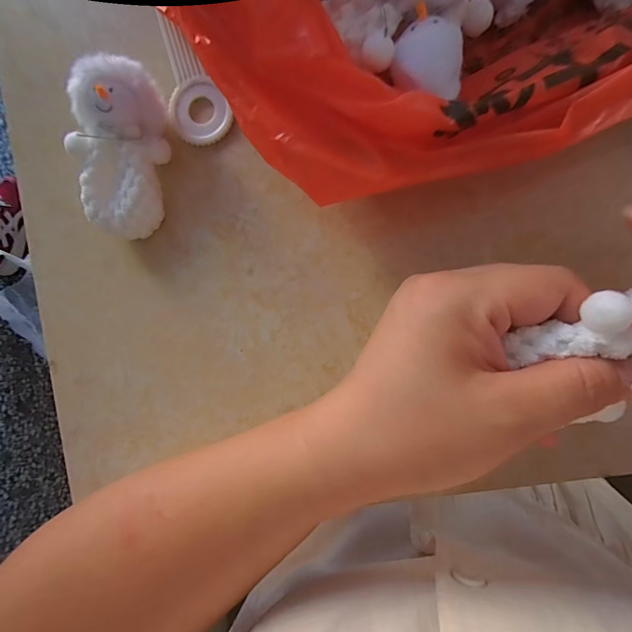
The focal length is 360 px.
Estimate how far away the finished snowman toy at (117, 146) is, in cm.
18.9
